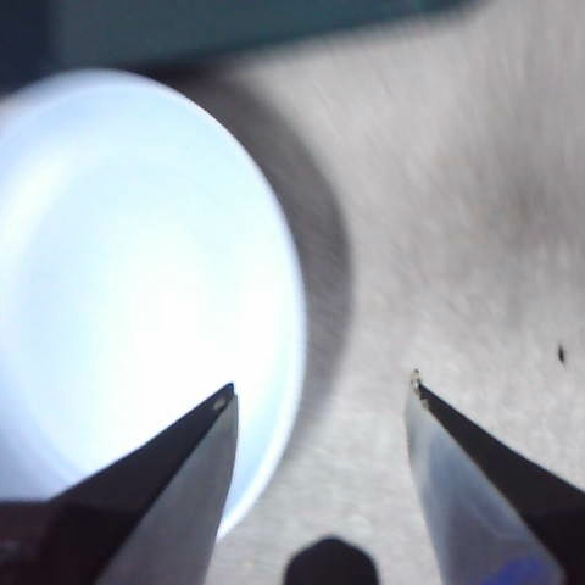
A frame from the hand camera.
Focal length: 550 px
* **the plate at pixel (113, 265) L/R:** Left
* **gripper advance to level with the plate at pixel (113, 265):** 5.2 in
